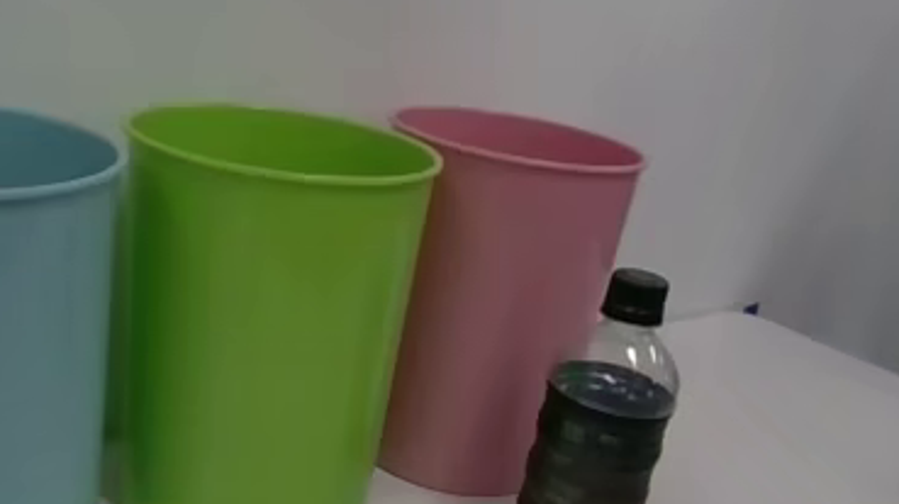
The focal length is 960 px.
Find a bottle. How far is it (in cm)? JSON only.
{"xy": [600, 432], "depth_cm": 46.9}
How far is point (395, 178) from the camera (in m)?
0.437
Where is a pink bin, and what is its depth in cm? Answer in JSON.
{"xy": [520, 247], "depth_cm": 53.9}
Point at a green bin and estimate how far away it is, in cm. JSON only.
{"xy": [264, 300], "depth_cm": 43.8}
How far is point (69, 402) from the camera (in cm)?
39.3
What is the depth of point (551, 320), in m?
0.569
